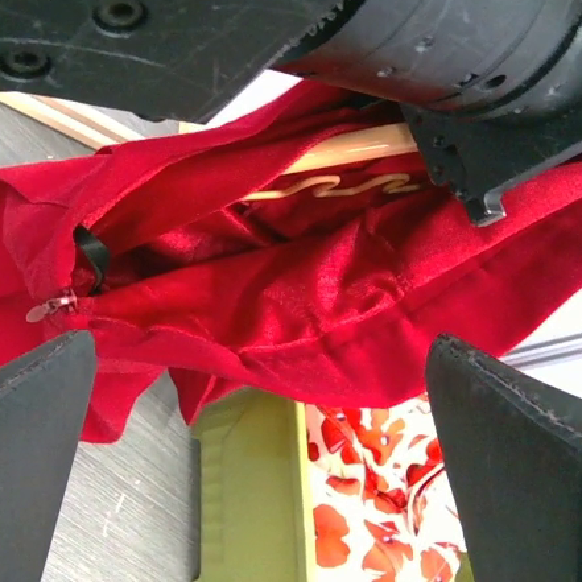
How far must the jaws travel forward to reach the level of the dark red cloth near (x=291, y=297)? I need it in centimeters.
7 cm
Is the gripper lined up with the dark red cloth near (x=291, y=297) to within 3 cm? (Y/N)
N
